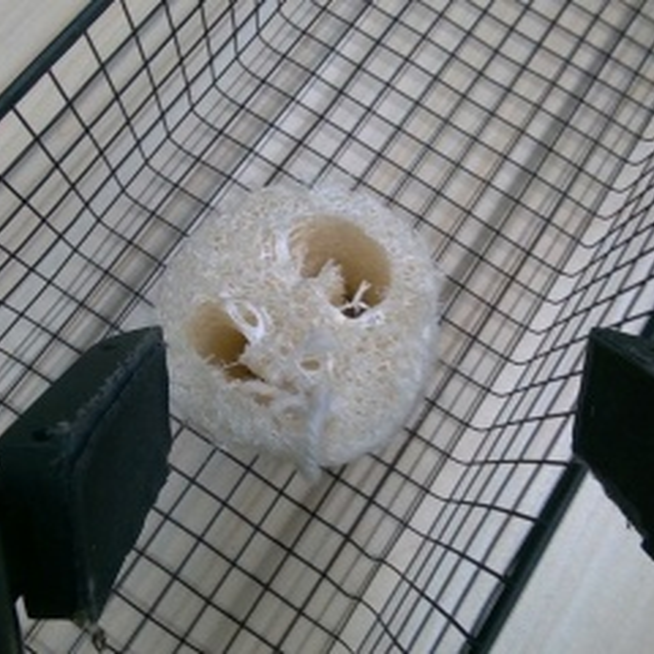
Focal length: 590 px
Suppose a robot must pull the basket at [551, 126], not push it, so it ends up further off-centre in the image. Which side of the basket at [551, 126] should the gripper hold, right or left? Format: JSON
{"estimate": "right"}
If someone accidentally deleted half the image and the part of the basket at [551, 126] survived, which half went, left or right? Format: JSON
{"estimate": "left"}
